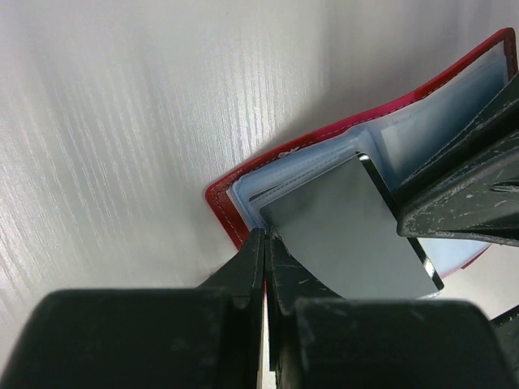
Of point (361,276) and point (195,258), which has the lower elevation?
point (195,258)
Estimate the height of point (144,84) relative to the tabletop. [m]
0.000
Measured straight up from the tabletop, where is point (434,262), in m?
0.045
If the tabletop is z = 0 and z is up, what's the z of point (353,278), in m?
0.033
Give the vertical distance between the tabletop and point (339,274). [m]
0.030
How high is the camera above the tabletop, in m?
0.136
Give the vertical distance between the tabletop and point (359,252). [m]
0.033
